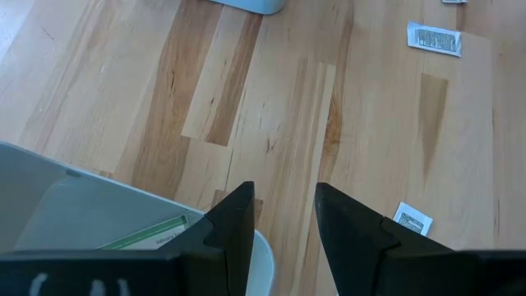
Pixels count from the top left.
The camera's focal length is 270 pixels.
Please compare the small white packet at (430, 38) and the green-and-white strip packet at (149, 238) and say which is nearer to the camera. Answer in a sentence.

Of the small white packet at (430, 38) and the green-and-white strip packet at (149, 238), the camera is closer to the green-and-white strip packet.

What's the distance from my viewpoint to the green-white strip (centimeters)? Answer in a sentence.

The camera sees the green-white strip at a depth of 22.1cm.

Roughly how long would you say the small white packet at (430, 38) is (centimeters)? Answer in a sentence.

In the real world, the longest dimension of the small white packet at (430, 38) is about 6.5cm.

